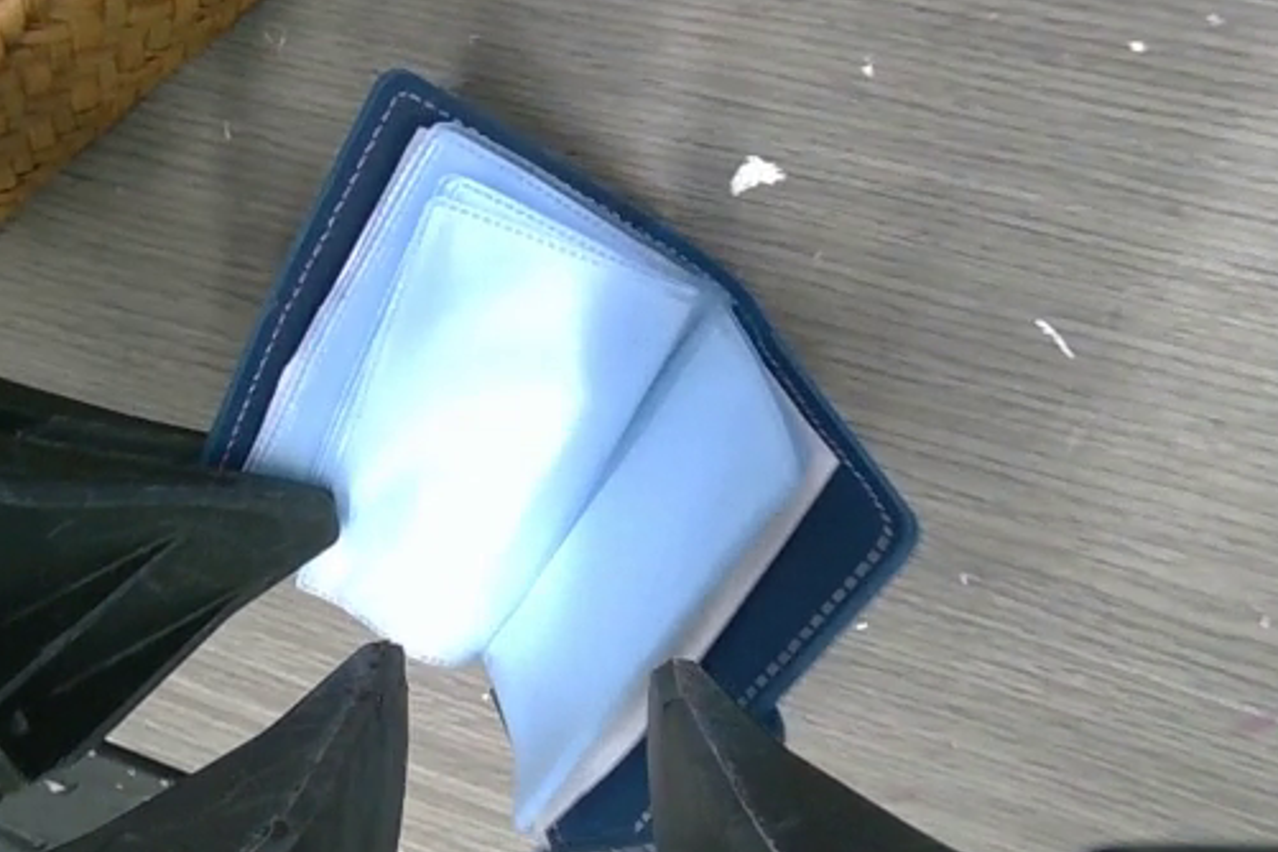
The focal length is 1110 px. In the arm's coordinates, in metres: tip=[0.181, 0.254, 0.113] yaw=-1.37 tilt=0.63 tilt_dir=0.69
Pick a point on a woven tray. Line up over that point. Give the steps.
Woven tray: pixel (34, 31)
Spot straight below the gripper: (638, 548)
Gap right in the picture ≈ -0.107 m
Gap up in the picture ≈ 0.089 m
Picture right, in the arm's axes = (cos(yaw), sin(yaw)) = (cos(-1.37), sin(-1.37)) = (0.199, -0.980)
Picture up, in the arm's axes = (-sin(yaw), cos(yaw)) = (0.980, 0.199)
Move = gap right × picture right + gap up × picture up = -0.107 × (0.199, -0.980) + 0.089 × (0.980, 0.199) = (0.066, 0.123) m
New position = tip + move = (0.181, 0.254) + (0.066, 0.123) = (0.247, 0.377) m
Distance to move = √(0.066² + 0.123²) = 0.140 m
Lined up to begin with (within 0.02 m)? 0.140 ≥ 0.02, so no
